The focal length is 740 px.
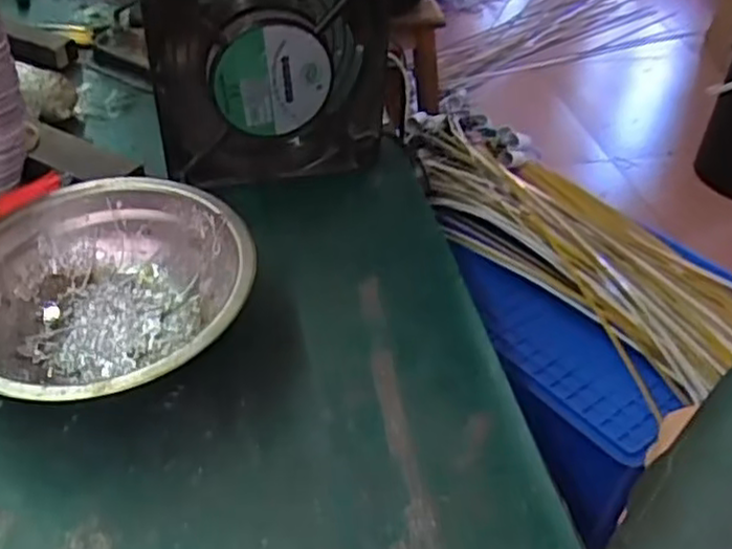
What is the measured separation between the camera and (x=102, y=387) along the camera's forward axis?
9.87 inches

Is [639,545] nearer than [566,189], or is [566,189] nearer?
[639,545]

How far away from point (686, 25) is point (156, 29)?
2568mm

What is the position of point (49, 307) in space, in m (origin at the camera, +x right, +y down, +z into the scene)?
(-0.145, 0.015, 0.326)

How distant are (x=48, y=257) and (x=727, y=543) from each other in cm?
28.8

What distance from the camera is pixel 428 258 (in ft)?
1.22

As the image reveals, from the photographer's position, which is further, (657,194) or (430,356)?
(657,194)

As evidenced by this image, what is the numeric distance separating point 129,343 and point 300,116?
0.15 m

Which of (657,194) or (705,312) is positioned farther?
(657,194)

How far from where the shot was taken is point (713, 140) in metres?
1.65

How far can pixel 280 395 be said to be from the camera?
11.94 inches

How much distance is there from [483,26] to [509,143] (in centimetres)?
134.2

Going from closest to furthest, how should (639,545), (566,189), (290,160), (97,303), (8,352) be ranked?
(639,545)
(8,352)
(97,303)
(290,160)
(566,189)

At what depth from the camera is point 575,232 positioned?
1.12m

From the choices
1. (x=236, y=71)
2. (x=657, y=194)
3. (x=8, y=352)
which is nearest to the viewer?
(x=8, y=352)

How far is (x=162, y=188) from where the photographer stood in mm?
339

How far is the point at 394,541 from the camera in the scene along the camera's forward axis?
259mm

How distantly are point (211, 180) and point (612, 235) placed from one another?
2.760 ft

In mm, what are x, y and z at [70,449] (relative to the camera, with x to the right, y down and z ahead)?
(-115, 68, 276)

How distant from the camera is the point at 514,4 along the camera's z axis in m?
2.67

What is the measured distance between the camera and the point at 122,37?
501 mm

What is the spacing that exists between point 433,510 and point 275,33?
0.23 metres

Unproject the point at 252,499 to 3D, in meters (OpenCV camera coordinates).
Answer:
(-0.042, 0.083, 0.267)
